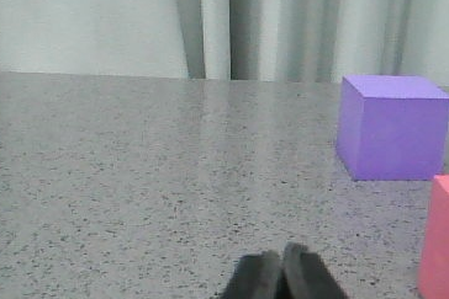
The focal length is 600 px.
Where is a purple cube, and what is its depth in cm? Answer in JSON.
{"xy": [394, 118], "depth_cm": 39.9}
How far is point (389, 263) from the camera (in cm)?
31.2
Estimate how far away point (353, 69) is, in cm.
67.3
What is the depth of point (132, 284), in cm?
28.2
